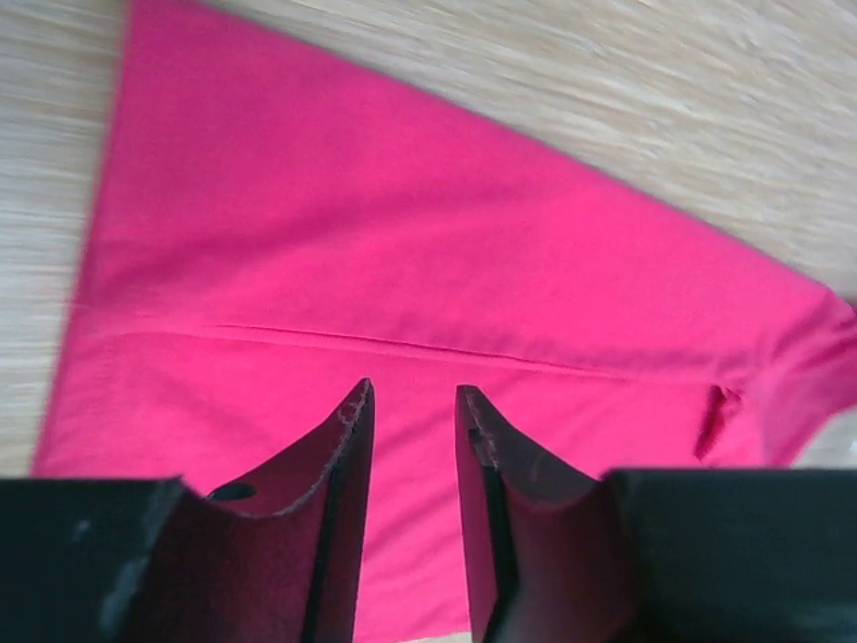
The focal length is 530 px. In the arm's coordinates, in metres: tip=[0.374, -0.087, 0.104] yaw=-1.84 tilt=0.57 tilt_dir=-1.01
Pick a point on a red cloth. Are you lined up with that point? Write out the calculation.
Red cloth: pixel (314, 227)
Going straight down, the gripper lands at: (334, 279)
Error right in the image ≈ -0.006 m
Error up in the image ≈ 0.023 m
Image right, in the arm's axes = (cos(yaw), sin(yaw)) = (cos(-1.84), sin(-1.84)) = (-0.266, -0.964)
Image up, in the arm's axes = (-sin(yaw), cos(yaw)) = (0.964, -0.266)
Move = error right * image right + error up * image up = -0.006 * (-0.266, -0.964) + 0.023 * (0.964, -0.266) = (0.024, 0.000) m
Goal = tip + move = (0.374, -0.087) + (0.024, 0.000) = (0.398, -0.087) m
Length of the move = sqrt(0.024^2 + 0.000^2) = 0.024 m
Lined up (within 0.02 m)? 0.024 >= 0.02, so no
